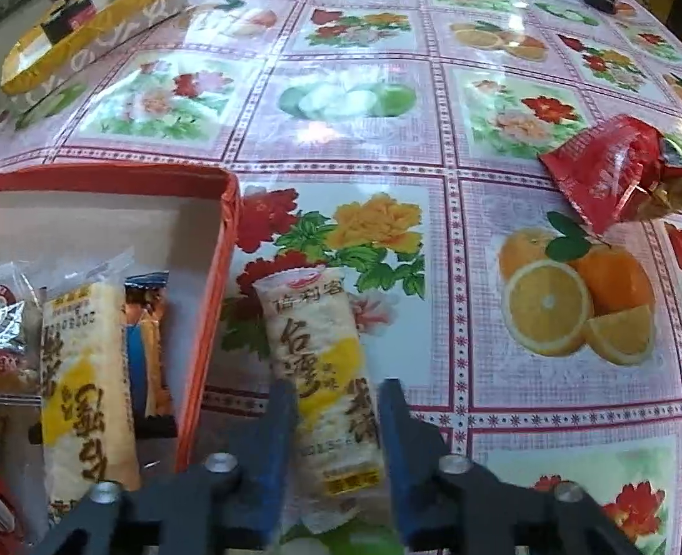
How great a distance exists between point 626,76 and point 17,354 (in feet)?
1.492

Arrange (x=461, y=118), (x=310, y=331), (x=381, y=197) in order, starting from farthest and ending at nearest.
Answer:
(x=461, y=118) → (x=381, y=197) → (x=310, y=331)

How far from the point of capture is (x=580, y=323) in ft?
0.466

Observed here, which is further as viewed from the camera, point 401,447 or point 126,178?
point 126,178

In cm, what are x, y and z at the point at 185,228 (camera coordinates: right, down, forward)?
(-6.4, -2.1, 14.9)

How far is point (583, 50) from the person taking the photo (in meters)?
0.263

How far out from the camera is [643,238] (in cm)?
16.0

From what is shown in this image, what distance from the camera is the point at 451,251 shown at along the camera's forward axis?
0.164 m

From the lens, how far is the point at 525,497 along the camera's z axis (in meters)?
0.064

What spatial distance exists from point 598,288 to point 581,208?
38mm

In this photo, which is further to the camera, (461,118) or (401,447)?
(461,118)

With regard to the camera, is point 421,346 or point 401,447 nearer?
point 401,447

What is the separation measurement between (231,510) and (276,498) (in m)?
0.010

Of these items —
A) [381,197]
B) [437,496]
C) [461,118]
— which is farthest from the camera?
[461,118]

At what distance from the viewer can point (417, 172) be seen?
7.36 inches

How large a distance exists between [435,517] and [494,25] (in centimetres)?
37.5

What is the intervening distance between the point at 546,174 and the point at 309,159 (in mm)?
129

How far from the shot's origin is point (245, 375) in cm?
14.3

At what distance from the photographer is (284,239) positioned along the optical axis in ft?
0.567

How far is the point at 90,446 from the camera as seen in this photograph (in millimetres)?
82

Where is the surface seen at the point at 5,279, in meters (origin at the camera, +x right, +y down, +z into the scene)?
(-0.146, -0.002, 0.120)

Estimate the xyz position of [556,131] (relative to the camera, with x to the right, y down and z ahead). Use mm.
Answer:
(135, -93, 201)

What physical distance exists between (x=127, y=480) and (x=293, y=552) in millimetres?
65
